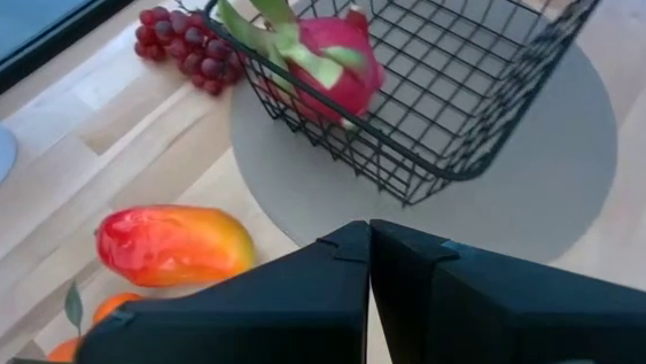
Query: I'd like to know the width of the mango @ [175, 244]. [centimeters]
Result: 5.9 centimeters
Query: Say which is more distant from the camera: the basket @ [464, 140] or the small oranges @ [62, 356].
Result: The basket
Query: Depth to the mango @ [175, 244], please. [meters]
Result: 0.266 meters
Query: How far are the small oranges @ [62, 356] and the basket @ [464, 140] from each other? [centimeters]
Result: 36.8 centimeters
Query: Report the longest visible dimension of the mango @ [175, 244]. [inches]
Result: 4.4 inches
